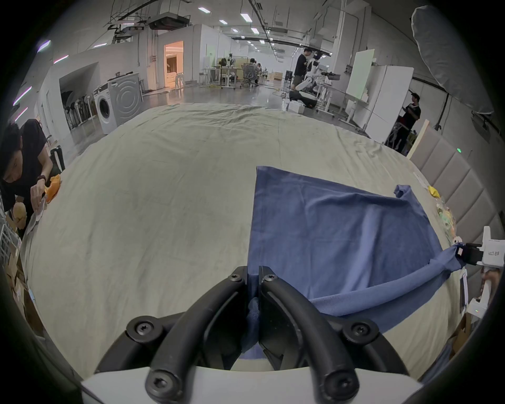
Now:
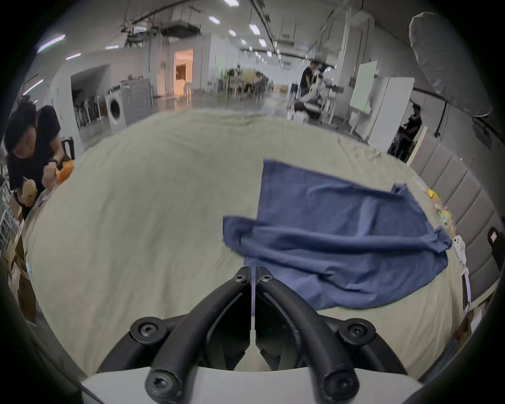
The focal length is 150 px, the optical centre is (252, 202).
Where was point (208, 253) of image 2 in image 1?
[199, 288]
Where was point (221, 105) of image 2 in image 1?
[214, 96]
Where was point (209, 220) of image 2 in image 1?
[198, 249]
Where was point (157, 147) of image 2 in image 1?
[142, 154]
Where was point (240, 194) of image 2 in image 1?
[230, 214]
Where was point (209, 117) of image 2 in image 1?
[198, 113]
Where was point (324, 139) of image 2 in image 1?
[323, 133]
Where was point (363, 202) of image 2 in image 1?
[366, 212]
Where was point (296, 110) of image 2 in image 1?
[291, 99]
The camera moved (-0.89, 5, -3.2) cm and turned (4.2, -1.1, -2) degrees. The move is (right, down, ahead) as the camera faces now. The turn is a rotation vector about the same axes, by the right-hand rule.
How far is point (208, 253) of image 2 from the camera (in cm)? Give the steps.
Match in image 1: (199, 288)
Lens distortion: too large to triangulate
Depth by eye ≈ 18.5 cm
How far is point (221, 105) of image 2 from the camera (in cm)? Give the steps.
Match in image 1: (214, 96)
Lens distortion: too large to triangulate
Depth by eye ≈ 345.3 cm
